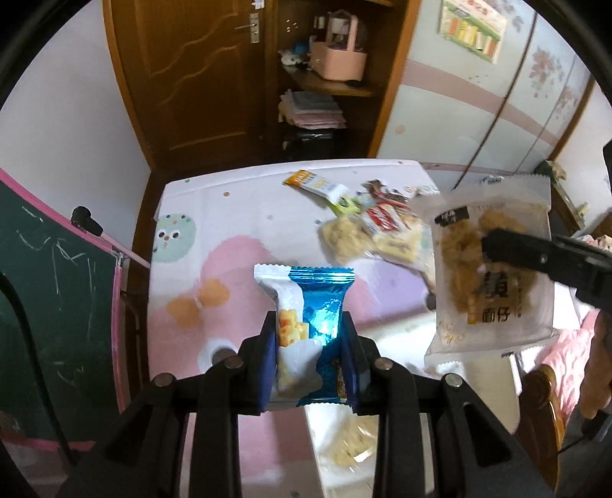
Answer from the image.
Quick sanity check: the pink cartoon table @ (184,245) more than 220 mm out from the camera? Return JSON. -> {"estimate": true}
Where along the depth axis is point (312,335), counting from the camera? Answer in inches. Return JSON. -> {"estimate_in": 4.0}
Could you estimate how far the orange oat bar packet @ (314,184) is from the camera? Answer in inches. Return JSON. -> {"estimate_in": 17.4}
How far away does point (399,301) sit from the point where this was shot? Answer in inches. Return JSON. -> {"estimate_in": 14.4}
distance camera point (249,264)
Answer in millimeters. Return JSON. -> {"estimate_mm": 381}
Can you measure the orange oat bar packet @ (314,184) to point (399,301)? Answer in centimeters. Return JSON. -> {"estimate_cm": 26.6}
